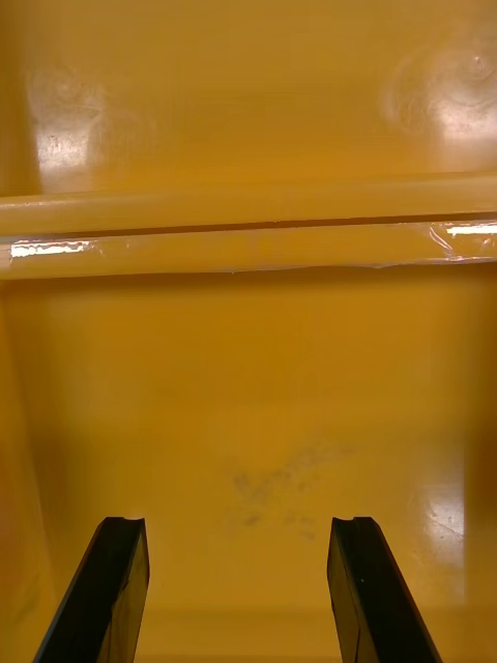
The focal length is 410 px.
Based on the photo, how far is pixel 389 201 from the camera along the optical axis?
0.506 ft

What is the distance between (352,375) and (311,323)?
3.9 cm

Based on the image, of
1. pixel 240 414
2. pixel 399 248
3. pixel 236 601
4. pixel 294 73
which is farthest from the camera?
pixel 236 601

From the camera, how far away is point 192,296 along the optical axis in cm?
23.0

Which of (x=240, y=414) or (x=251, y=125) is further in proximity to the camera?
(x=240, y=414)

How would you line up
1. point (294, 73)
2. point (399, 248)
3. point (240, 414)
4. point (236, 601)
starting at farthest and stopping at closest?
point (236, 601) > point (240, 414) > point (294, 73) > point (399, 248)

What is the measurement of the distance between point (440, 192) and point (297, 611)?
0.272m

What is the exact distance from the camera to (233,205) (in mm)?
157

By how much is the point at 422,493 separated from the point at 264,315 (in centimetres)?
14.9

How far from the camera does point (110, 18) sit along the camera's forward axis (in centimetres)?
20.2

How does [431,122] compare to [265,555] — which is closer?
[431,122]

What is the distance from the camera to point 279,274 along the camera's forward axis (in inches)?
8.89

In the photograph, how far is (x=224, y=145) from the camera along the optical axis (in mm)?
213

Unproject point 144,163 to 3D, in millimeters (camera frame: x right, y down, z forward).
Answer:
(-51, -89, 216)

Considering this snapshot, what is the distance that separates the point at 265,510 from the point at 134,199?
0.200 metres

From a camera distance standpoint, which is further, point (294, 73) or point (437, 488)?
point (437, 488)

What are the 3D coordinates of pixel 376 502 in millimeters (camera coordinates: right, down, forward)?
(85, 107, 253)

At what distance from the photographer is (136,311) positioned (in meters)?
0.233

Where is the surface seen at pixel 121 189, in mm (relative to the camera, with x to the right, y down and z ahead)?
(-64, -77, 219)

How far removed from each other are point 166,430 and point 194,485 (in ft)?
0.132

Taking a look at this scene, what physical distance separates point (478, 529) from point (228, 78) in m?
0.302

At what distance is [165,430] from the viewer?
0.248 m

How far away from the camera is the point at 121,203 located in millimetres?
159
